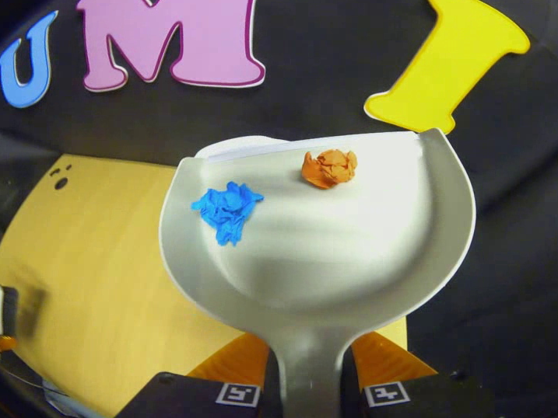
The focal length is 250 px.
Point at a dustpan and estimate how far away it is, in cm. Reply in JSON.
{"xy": [351, 249], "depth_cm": 14.5}
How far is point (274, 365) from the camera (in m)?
0.087
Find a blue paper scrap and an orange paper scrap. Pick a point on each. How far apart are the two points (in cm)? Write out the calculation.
Blue paper scrap: pixel (226, 205), depth: about 16.0 cm
Orange paper scrap: pixel (317, 174), depth: about 15.6 cm
Gap across the image: about 6.4 cm
Depth gap = 16.0 - 15.6 = 0.4 cm
Straight-line distance = sqrt(gap across the image^2 + depth gap^2) = sqrt(6.4^2 + 0.4^2) = 6.4 cm
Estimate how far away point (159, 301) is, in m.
0.213
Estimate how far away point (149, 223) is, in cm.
26.9
